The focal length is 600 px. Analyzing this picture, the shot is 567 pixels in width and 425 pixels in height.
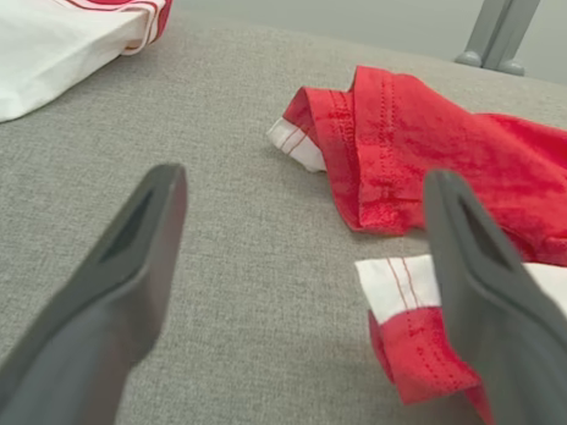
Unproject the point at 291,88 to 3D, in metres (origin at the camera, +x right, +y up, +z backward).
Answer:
(0.006, 0.083, -0.390)

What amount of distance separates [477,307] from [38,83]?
0.296 meters

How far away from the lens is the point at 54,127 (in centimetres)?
31.4

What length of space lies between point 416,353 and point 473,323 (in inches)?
4.63

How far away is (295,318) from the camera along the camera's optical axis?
0.249 metres

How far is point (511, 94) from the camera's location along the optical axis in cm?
46.1

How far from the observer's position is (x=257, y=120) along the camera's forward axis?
0.349 m

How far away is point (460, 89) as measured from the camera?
0.442 metres

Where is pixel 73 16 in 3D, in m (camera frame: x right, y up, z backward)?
(-0.117, 0.110, -0.326)

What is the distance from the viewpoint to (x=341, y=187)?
0.297 m

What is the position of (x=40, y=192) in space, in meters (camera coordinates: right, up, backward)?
(-0.112, 0.010, -0.276)

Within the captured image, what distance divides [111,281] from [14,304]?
0.564ft

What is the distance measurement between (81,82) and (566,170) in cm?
28.2

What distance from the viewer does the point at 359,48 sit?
479mm

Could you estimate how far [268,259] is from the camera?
270 millimetres

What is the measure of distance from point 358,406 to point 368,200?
9.2 centimetres

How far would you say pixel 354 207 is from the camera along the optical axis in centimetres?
29.6
